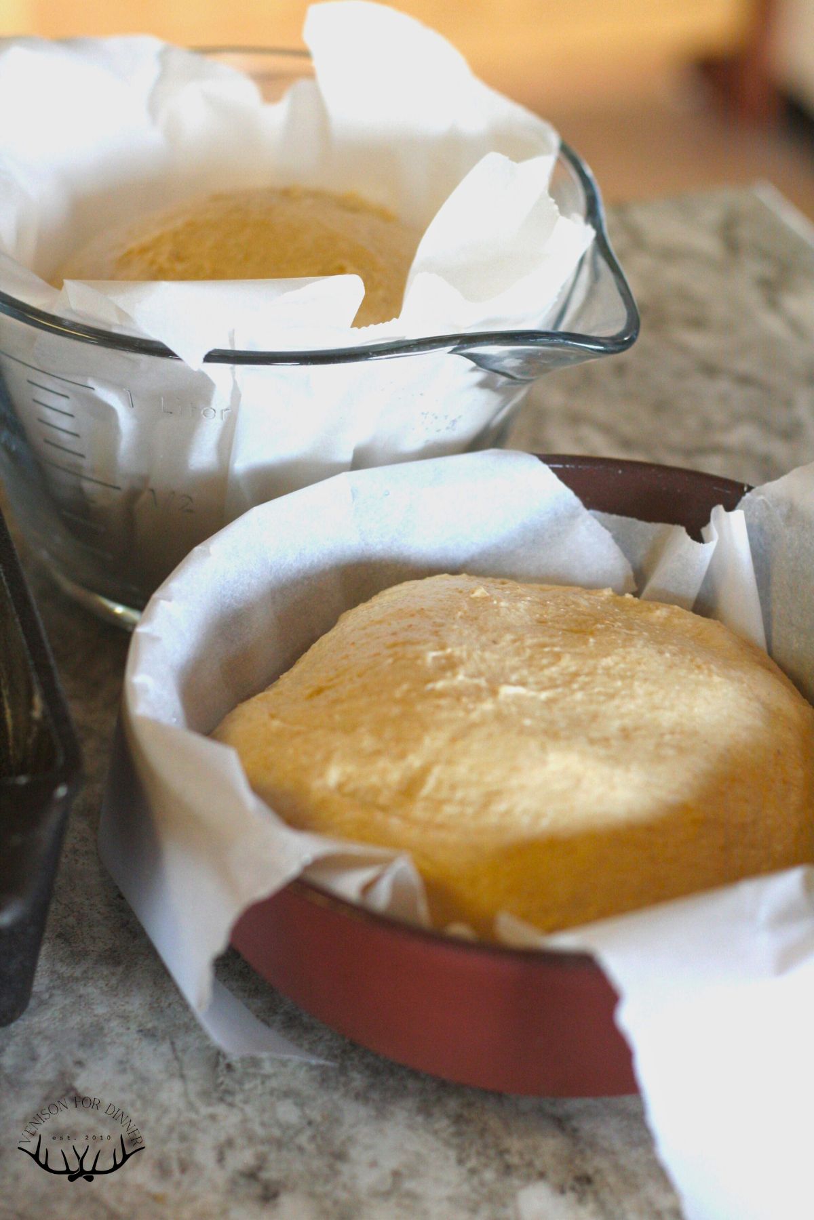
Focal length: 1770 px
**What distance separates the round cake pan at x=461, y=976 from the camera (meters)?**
around 0.499 meters

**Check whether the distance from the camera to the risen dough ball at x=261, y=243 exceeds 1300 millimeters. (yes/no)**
no

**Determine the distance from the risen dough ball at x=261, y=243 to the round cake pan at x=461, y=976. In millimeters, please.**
around 346 millimeters

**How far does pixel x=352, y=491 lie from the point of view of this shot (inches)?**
around 25.8 inches

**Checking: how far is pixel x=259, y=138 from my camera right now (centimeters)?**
around 82.0 centimeters

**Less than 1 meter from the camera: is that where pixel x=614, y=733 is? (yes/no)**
yes

